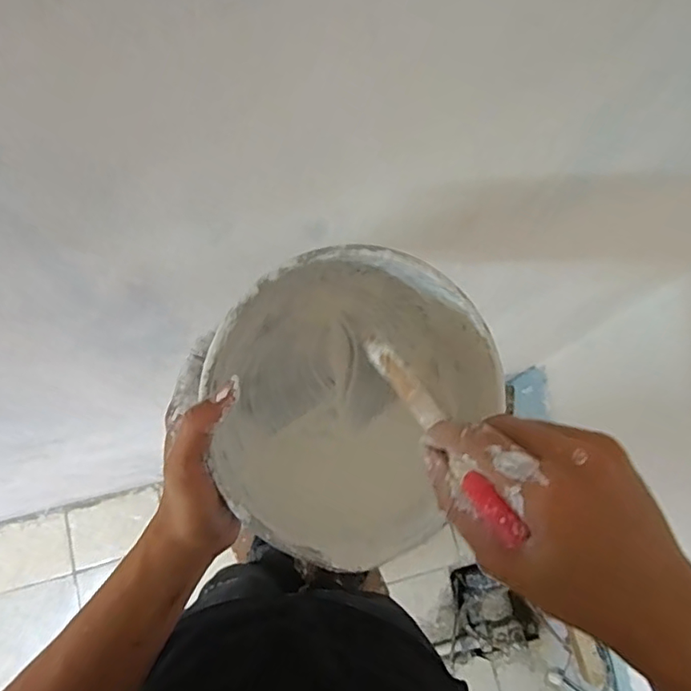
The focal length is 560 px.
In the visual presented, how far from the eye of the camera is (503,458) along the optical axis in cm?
23.3

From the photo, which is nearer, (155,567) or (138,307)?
(155,567)

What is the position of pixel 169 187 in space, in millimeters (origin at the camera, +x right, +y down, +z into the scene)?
(-95, -85, 301)

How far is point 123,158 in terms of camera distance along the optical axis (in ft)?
0.880

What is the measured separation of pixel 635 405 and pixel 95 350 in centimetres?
84.2

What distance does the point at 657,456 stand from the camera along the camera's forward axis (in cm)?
91.9

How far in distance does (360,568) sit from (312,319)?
0.563 ft

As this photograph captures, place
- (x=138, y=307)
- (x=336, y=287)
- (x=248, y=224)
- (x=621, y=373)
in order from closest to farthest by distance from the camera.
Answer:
(x=248, y=224) < (x=336, y=287) < (x=138, y=307) < (x=621, y=373)

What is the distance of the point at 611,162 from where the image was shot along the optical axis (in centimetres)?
39.4

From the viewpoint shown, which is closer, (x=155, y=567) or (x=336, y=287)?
(x=155, y=567)

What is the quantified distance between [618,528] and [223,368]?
0.851 feet

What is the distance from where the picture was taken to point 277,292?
1.306 feet

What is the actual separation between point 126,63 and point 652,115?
0.994ft

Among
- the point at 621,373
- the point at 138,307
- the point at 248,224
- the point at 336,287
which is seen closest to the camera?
the point at 248,224

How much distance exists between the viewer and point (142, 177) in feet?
0.941

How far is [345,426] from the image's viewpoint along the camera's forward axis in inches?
15.66

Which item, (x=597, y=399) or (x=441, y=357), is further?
(x=597, y=399)

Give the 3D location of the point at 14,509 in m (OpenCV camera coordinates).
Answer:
(-0.999, 0.494, 1.684)

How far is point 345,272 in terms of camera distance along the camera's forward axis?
388mm

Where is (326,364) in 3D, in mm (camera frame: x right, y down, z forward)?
(-14, 14, 404)

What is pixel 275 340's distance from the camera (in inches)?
15.82

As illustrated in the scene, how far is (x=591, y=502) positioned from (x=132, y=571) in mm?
254

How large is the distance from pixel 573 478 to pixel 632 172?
29.8cm
